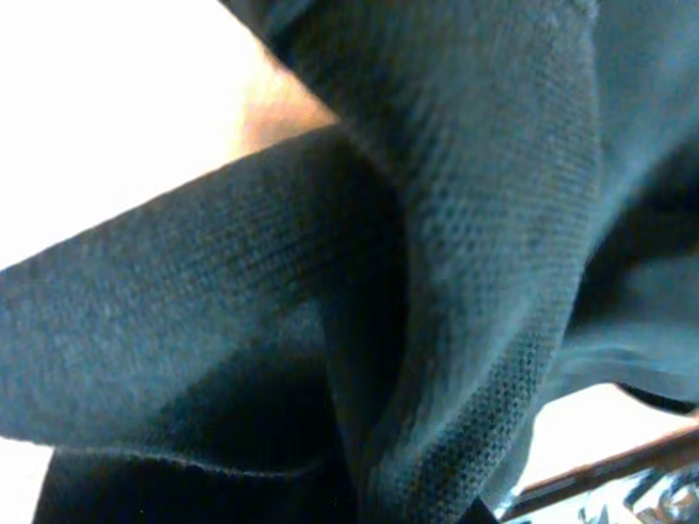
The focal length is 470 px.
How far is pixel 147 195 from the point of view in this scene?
118 mm

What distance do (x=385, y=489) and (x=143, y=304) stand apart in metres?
0.048

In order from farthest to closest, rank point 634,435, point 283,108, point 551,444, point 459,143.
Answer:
point 634,435
point 551,444
point 283,108
point 459,143

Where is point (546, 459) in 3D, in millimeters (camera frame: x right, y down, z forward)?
(139, 139, 319)

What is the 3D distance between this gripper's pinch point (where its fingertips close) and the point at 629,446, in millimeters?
365

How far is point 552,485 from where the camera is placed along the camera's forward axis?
1.134 feet

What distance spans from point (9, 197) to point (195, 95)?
0.153 feet

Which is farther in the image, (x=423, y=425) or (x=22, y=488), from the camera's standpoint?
(x=22, y=488)

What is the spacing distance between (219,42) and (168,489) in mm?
94

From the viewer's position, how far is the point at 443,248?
7.0cm

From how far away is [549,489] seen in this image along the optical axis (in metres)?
0.345

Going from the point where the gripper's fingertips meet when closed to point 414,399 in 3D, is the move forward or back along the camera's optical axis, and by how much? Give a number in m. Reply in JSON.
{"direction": "back", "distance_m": 0.021}

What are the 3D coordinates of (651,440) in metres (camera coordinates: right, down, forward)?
(0.252, 0.149, 0.368)

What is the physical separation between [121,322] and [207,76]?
5.6 centimetres

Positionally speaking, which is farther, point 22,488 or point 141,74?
point 22,488

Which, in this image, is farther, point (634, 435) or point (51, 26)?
point (634, 435)

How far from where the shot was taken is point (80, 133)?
0.346 ft

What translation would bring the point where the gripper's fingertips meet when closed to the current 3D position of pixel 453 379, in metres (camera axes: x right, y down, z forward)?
(0.007, -0.016, -0.022)

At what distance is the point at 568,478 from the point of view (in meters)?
0.350

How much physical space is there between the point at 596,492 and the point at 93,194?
40.0cm

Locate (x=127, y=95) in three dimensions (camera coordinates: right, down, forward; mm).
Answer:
(-46, -35, 103)

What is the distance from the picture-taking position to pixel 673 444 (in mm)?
378

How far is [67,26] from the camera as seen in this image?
0.093 metres

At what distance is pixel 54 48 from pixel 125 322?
0.057m

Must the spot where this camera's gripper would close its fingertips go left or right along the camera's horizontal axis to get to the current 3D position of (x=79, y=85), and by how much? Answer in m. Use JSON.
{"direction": "left", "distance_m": 0.063}

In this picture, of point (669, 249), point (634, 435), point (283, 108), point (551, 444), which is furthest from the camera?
point (634, 435)

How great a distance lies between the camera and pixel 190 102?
107 millimetres
